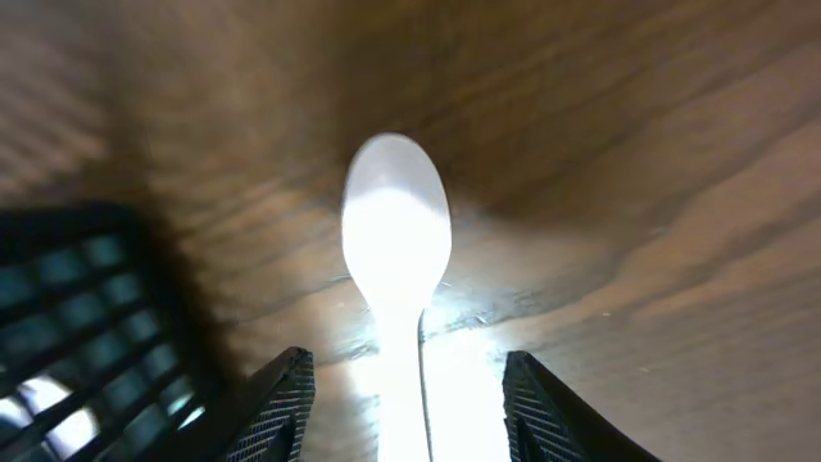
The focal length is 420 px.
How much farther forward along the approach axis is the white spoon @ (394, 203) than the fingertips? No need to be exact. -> Approximately 5 cm.
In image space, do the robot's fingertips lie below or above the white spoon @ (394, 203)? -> Below.
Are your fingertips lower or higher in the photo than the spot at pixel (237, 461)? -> Higher.
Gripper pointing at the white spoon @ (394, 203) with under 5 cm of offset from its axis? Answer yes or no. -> yes
